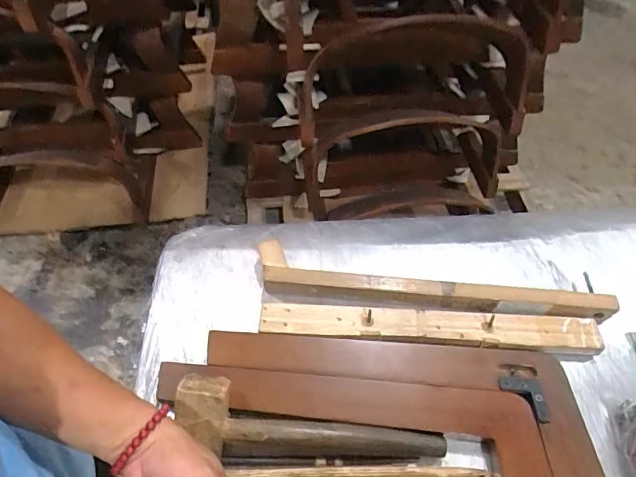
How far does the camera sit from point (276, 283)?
608 mm

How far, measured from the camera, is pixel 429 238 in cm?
69.6

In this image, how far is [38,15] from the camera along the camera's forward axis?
3.267 ft

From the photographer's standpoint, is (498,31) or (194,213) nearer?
(498,31)

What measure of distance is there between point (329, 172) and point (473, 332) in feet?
3.003

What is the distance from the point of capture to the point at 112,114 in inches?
53.80

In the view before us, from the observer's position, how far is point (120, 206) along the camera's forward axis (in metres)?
1.460

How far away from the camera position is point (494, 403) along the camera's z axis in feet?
1.694

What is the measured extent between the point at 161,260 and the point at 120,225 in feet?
3.017

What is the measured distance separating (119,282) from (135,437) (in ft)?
3.824

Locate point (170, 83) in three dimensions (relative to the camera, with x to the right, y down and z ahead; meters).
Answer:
(-0.471, -0.497, 1.394)

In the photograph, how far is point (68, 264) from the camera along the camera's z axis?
1.440 m

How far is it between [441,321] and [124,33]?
4.044 feet

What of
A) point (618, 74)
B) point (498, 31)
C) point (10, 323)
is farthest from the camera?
point (618, 74)

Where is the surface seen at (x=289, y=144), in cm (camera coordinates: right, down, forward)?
(-8.3, -27.2, 125.7)

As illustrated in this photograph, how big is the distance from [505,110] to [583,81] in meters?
0.725

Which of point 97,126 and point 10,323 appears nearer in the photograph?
point 10,323

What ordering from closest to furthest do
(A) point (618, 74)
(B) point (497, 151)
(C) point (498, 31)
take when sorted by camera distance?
(C) point (498, 31) → (B) point (497, 151) → (A) point (618, 74)

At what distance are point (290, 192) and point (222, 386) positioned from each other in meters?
0.996

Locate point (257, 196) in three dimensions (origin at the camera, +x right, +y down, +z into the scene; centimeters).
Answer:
(-20.6, -14.2, 147.9)

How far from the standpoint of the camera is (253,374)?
0.539 meters

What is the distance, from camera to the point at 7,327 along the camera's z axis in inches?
13.32

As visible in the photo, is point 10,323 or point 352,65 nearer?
point 10,323
